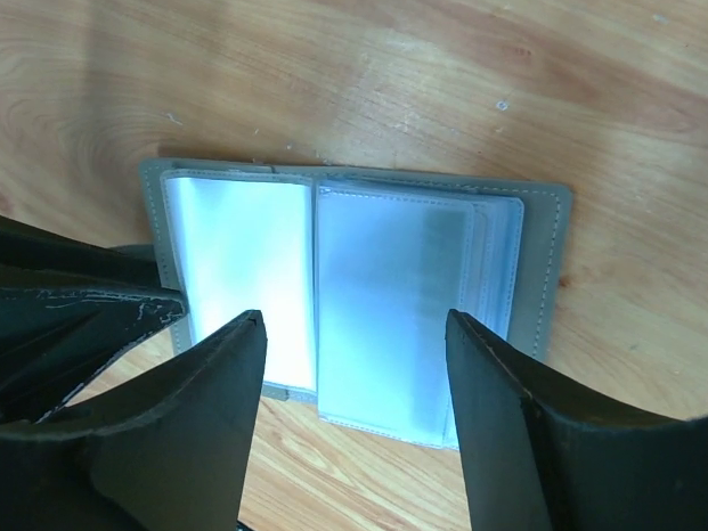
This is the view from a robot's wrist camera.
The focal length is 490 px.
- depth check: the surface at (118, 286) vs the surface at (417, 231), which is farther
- The surface at (118, 286)
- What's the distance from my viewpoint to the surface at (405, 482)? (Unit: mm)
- Approximately 218mm
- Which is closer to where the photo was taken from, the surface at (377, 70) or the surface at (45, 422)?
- The surface at (45, 422)
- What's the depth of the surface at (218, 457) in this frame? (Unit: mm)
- Approximately 102mm
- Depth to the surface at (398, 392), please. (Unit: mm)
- Approximately 179mm
